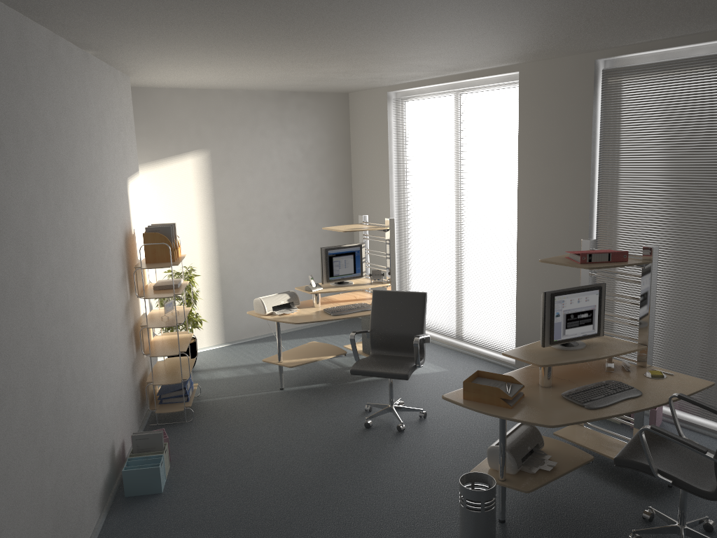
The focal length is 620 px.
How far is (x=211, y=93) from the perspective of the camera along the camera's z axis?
6.99 m

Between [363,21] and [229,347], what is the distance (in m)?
4.74

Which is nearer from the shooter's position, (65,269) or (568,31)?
(65,269)

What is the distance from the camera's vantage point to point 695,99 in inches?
182

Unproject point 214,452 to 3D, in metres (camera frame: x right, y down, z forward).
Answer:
(-1.11, 1.42, 4.79)

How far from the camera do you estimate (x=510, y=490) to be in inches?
163

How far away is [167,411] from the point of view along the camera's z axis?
5271 mm

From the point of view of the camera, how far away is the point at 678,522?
3490 millimetres

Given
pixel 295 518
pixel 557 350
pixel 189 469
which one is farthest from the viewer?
pixel 189 469

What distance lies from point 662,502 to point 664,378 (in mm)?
775

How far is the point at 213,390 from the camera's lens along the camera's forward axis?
6.07m

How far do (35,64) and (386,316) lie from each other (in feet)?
10.6

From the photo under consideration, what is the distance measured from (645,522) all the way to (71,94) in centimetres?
440

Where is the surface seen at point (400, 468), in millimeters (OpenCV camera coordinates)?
(305, 1432, 4465)

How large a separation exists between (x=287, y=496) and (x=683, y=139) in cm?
392

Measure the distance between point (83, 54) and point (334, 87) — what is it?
11.6ft

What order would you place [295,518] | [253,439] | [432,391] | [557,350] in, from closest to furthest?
[295,518] < [557,350] < [253,439] < [432,391]

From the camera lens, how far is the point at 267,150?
7486 mm

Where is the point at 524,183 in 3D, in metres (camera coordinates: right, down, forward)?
(1.58, -0.82, 5.93)

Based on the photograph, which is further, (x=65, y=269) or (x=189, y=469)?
(x=189, y=469)

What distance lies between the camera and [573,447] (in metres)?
4.10

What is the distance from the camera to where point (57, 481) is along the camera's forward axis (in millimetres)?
3250

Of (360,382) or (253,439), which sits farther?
(360,382)
